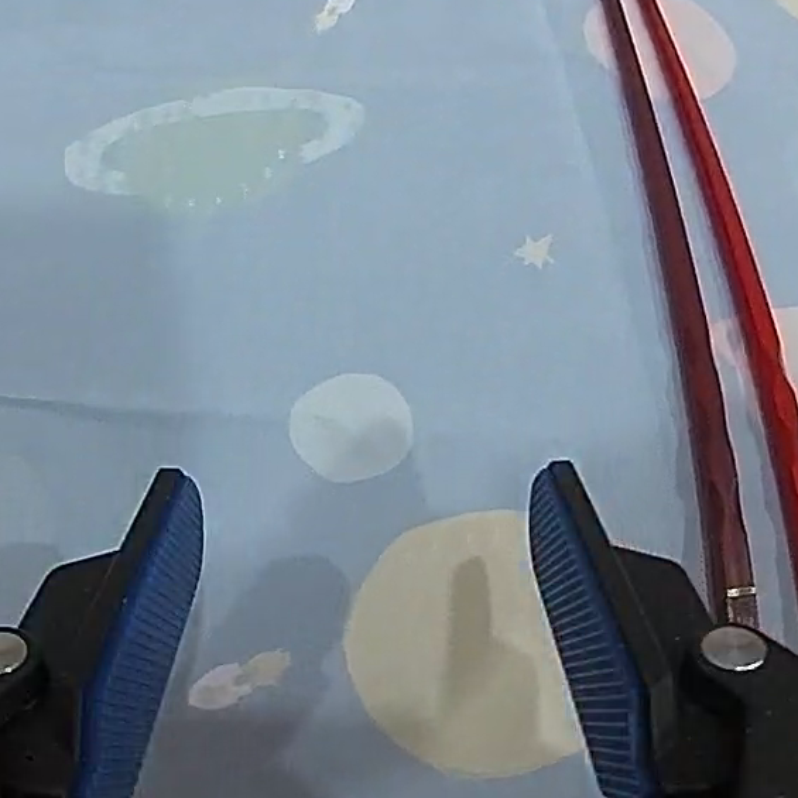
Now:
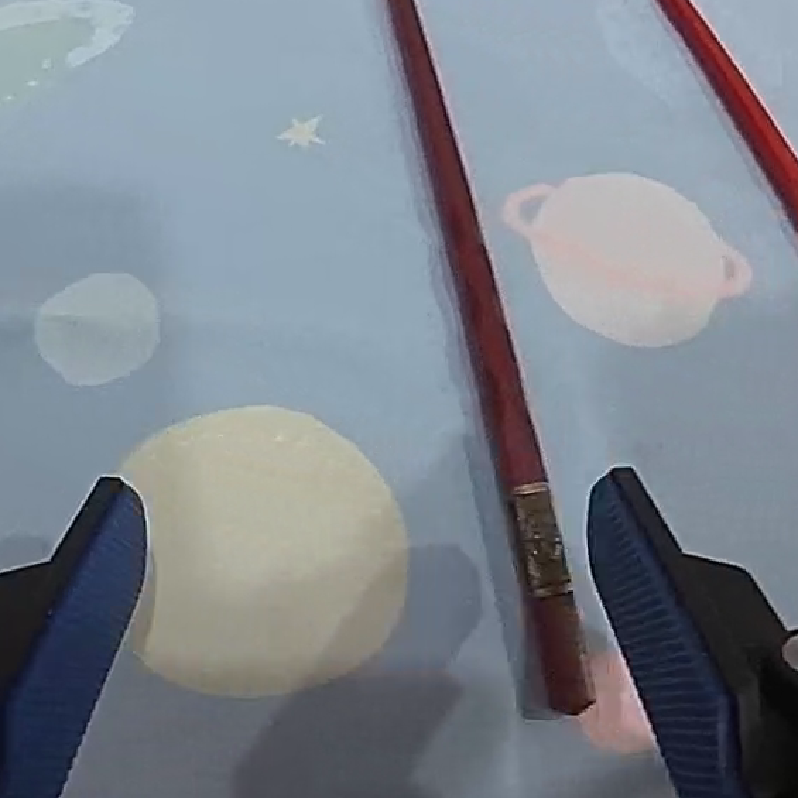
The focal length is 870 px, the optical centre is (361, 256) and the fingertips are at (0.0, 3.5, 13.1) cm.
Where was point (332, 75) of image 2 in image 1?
[557, 195]
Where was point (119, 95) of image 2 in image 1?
[355, 196]
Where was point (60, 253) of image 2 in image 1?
[306, 351]
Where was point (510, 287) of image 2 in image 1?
[727, 407]
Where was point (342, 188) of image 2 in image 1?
[574, 308]
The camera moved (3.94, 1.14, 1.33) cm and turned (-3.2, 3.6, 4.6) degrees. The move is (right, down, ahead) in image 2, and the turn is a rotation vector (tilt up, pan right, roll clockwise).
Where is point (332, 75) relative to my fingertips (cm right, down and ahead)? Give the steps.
Match in image 1: (557, 195)
Lens distortion: small
Corrected for the turn = (557, 195) rotated by (3.2, -3.6, -4.6) degrees = (494, 134)
Shift in x = 494 - 332 = 162 px
Pixels from centre = 494 - 361 = 133 px
Depth = (focal length * move right - pixels from centre * move ahead) / shift = (870 * 3.94 - 133 * 1.33) / 162 = (3427.8 - 176.89) / 162 = 3250.91 / 162 = 20.1 cm
Right of the camera = (x - centre x) * depth / focal length = (332 - 361) * 20.1 / 870 = -0.7 cm
Down from the camera = (y - centre y) * depth / focal length = (75 - 256) * 20.1 / 870 = -4.2 cm
Offset = (right, down, depth) - fingertips = (-0.7, -4.2, 20.1) - (0.0, 3.5, 13.1) = (-0.7, -7.7, 7.0) cm
Would the fingertips close on that exact spot? no
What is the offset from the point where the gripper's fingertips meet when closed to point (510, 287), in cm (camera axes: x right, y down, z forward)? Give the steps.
Match in image 1: (727, 407)
Lens distortion: too large to triangulate
Estimated depth ≈ 16.8 cm
Right of the camera = (x - centre x) * depth / focal length = (510 - 361) * 16.8 / 870 = 2.9 cm
Down from the camera = (y - centre y) * depth / focal length = (287 - 256) * 16.8 / 870 = 0.6 cm
Offset = (right, down, depth) - fingertips = (2.9, 0.6, 16.8) - (0.0, 3.5, 13.1) = (2.9, -2.9, 3.7) cm
Would the fingertips close on that exact spot? no
